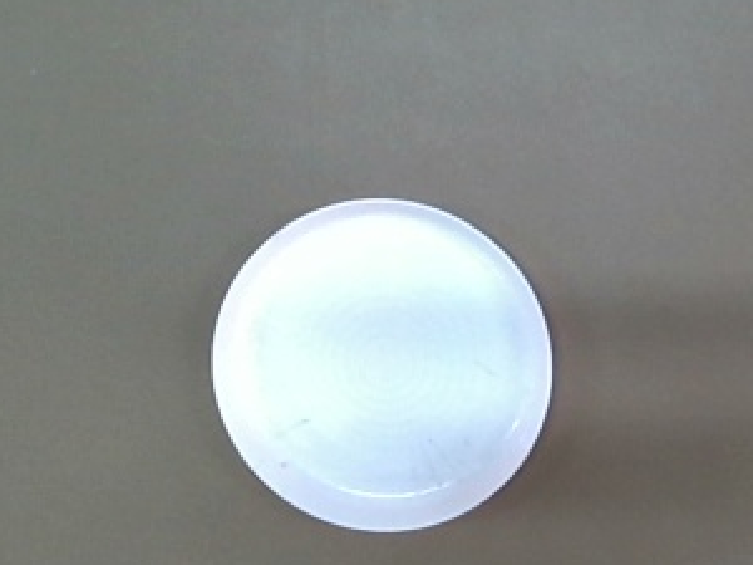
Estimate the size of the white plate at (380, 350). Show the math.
Actual size: about 18.2 cm
Opposite edges: (263, 246), (501, 484)
Apparent size = sqrt((501 - 263)^2 + (484 - 246)^2) = 337 px
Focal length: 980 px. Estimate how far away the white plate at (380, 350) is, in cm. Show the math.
Distance = focal length * actual size / apparent size = 980 * 18.2 / 337 = 52.9 cm
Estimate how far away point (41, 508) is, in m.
0.56
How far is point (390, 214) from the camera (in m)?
0.52
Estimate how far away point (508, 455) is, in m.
0.53
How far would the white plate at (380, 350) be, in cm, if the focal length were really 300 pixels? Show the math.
Distance = focal length * actual size / apparent size = 300 * 18.2 / 337 = 16.2 cm
